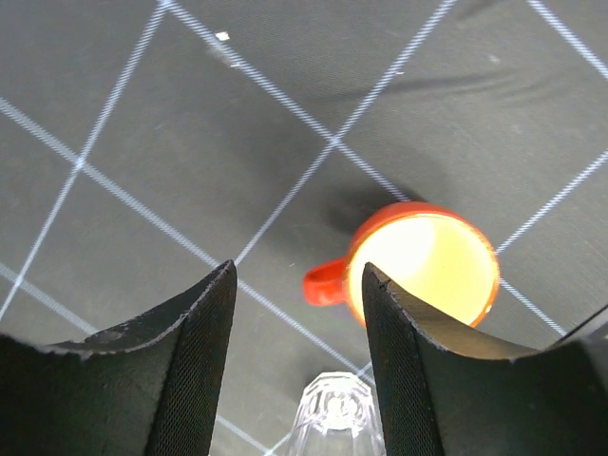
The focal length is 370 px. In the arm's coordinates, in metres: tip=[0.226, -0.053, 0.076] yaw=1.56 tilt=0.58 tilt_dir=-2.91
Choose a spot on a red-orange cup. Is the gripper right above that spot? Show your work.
Red-orange cup: pixel (448, 282)
Where the gripper would land: (319, 222)
Gap right in the image: about 0.066 m
Gap up in the image: about -0.014 m
Image right, in the arm's axes = (cos(yaw), sin(yaw)) = (cos(1.56), sin(1.56)) = (0.011, 1.000)
Image up, in the arm's axes = (-sin(yaw), cos(yaw)) = (-1.000, 0.011)
Move = gap right * image right + gap up * image up = 0.066 * (0.011, 1.000) + (-0.014) * (-1.000, 0.011) = (0.015, 0.066) m
Target = tip + move = (0.226, -0.053) + (0.015, 0.066) = (0.241, 0.013) m
Distance to move = sqrt(0.015^2 + 0.066^2) = 0.068 m
Lined up (within 0.02 m)? 0.068 >= 0.02, so no
